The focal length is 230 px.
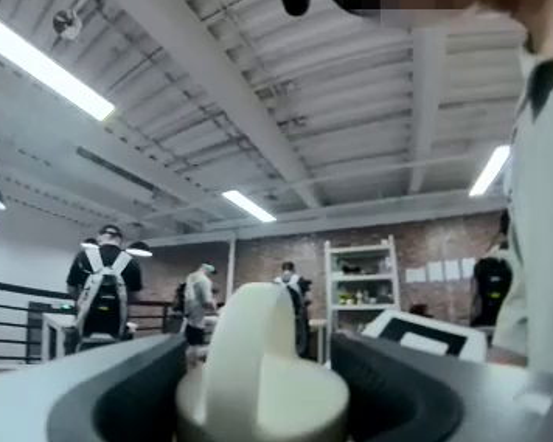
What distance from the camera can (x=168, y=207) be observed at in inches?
160.39

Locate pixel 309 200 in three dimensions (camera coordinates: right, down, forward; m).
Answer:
(0.500, -0.303, 3.482)

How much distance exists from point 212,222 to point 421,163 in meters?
3.82

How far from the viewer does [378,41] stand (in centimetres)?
145.5

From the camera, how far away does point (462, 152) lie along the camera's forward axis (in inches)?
105.77

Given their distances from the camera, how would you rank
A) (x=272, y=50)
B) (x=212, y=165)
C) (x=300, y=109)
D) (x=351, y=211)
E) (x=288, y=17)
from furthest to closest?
(x=351, y=211)
(x=212, y=165)
(x=300, y=109)
(x=272, y=50)
(x=288, y=17)

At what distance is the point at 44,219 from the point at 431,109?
636.3 centimetres

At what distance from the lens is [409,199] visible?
3.30 meters

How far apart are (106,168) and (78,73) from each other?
136.5cm

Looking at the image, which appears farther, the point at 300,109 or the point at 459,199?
the point at 459,199

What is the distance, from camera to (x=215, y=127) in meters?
2.41

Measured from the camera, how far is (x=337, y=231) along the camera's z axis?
4.04 metres

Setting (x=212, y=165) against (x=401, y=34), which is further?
(x=212, y=165)

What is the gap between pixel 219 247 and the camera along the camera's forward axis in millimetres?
4699

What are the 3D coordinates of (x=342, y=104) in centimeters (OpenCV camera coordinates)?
(65.0, -112.5, 211.8)

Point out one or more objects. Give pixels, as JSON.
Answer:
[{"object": "cream lid", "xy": [261, 397]}]

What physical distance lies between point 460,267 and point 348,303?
1.86 metres

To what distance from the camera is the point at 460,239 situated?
324.1 centimetres
